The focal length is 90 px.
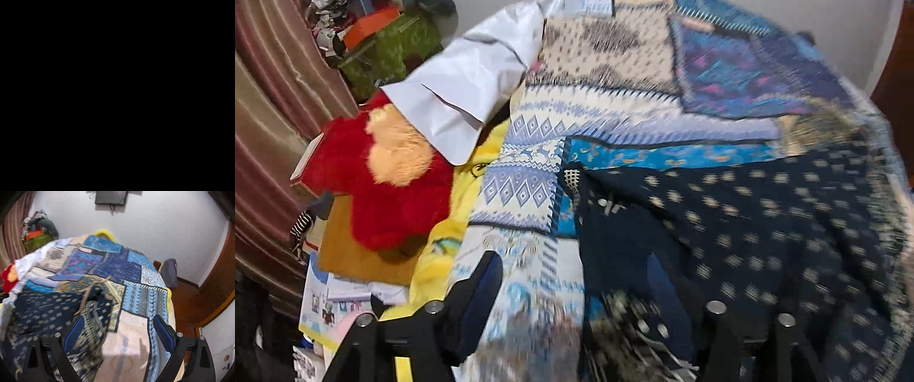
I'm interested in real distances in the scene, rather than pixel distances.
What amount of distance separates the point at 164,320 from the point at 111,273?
0.277 metres

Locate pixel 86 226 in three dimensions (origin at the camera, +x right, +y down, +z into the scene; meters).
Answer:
(-0.493, -0.973, 1.061)

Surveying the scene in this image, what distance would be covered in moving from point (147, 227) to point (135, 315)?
1242mm

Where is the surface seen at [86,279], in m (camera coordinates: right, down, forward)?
(-0.118, -0.039, 0.310)

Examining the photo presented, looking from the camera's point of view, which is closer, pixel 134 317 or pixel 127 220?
pixel 134 317

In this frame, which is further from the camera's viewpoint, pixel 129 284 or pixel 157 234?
pixel 157 234

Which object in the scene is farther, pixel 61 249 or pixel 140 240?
pixel 140 240

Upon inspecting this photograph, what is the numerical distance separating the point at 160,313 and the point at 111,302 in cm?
17.9

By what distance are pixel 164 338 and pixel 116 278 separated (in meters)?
0.300

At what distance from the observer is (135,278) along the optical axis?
1.249ft

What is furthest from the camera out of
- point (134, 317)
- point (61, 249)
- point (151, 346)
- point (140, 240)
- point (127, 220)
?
point (140, 240)

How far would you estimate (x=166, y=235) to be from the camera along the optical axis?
100.6cm

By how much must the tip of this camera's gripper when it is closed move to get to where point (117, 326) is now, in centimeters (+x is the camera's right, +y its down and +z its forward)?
(-0.4, 6.2, 9.6)

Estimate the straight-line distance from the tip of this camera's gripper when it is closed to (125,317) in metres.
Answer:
0.132

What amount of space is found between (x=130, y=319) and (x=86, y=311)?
12.5 cm

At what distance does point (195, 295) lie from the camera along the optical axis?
1.305 meters

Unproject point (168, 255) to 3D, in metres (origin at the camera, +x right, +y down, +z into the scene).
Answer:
(0.813, -0.557, 1.230)

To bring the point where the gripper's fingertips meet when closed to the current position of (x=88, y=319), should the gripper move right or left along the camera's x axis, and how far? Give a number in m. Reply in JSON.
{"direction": "left", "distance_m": 0.075}

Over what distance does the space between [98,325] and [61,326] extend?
0.100 m

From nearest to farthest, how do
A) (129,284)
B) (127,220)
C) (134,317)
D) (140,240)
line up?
(134,317) < (129,284) < (127,220) < (140,240)

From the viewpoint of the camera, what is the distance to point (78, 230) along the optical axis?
3.663 ft

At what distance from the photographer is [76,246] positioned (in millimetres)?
492

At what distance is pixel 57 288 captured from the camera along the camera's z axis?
0.280 m

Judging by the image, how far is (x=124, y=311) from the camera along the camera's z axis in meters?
0.266

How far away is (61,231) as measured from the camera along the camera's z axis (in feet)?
3.591

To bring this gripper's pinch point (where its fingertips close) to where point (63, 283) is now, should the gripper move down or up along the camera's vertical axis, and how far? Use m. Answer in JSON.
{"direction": "up", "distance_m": 0.059}

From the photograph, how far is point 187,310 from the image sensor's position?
104.6 cm
